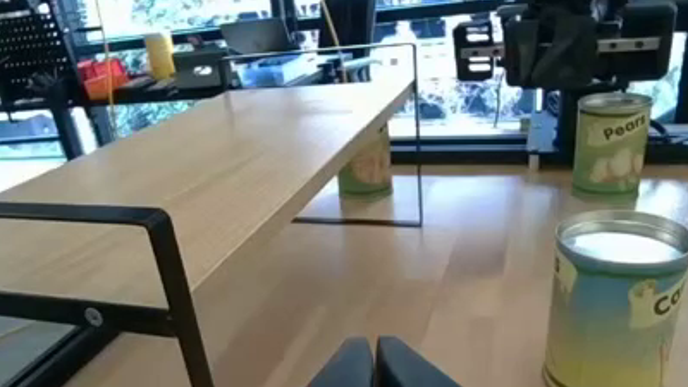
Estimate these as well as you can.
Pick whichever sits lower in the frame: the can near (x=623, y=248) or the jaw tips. The jaw tips.
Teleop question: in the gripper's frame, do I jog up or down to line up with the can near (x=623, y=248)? Down.
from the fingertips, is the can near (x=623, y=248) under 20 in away Yes.
